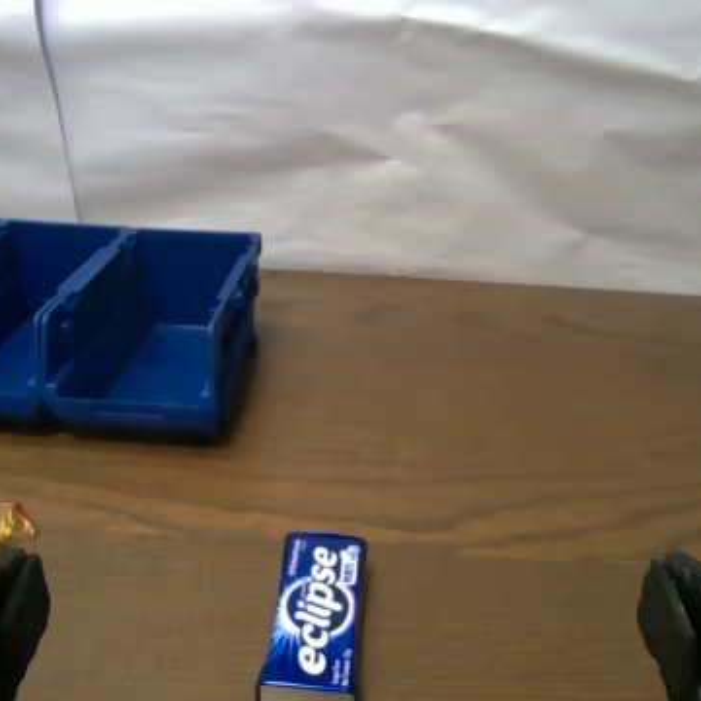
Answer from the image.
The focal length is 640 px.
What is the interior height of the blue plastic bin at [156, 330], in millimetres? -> 80
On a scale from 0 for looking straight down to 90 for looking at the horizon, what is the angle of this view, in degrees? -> 60
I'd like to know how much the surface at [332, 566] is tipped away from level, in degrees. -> 5
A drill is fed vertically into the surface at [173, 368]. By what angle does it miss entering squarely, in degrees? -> 1
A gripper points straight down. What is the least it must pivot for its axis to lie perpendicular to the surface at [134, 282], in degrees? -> 88
